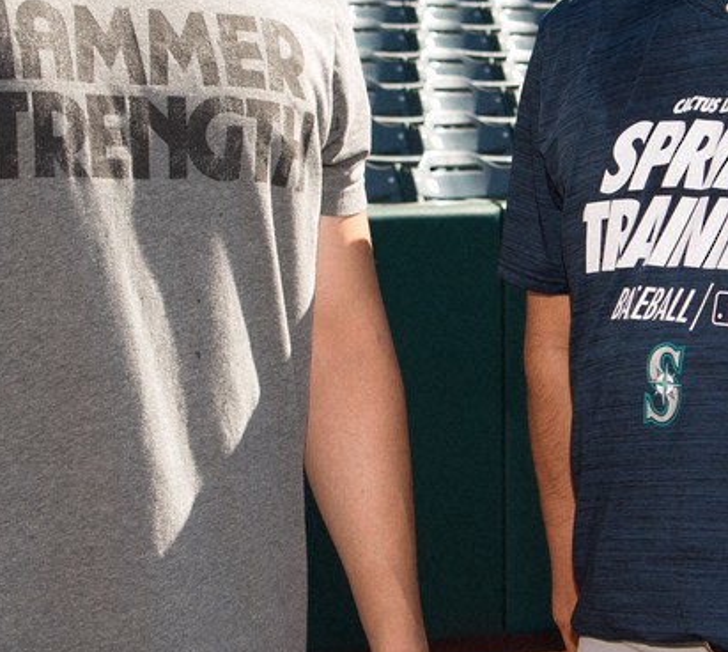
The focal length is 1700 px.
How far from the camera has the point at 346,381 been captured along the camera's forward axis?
1937mm

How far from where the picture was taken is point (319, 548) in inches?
192

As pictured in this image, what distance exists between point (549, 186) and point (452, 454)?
3188mm

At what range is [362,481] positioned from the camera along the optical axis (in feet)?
6.35

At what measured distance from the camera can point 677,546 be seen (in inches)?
67.1

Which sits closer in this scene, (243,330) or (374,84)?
(243,330)

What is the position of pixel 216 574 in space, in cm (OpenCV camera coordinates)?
(-14, 24, 170)

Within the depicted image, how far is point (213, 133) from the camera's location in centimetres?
168

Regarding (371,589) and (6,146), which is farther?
(371,589)

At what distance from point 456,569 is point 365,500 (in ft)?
10.7

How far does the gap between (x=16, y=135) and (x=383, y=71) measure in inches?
249

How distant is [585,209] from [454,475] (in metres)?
3.33

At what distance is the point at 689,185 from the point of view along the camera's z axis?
1721 mm

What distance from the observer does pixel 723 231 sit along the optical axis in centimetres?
169

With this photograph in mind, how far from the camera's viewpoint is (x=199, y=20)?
170cm

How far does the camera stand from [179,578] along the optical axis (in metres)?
1.67

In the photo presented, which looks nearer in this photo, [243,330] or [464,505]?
[243,330]

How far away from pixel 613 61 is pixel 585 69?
1.5 inches

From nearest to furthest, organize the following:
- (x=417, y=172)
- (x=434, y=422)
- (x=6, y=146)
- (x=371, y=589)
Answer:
(x=6, y=146) < (x=371, y=589) < (x=434, y=422) < (x=417, y=172)

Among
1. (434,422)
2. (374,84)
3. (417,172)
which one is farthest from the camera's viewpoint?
(374,84)

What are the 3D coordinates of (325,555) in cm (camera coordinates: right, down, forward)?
(-11, 65, 489)

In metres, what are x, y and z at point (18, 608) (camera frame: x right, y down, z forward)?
(-0.32, 0.26, 1.64)

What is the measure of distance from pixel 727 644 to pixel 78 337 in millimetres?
690
